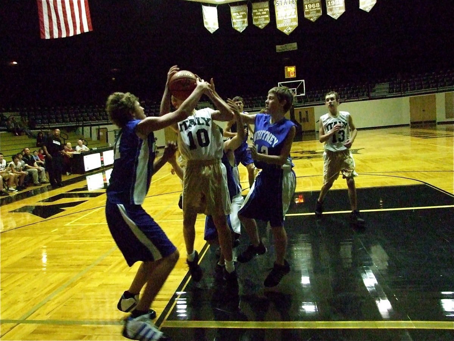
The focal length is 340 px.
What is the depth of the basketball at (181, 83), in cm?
268.0
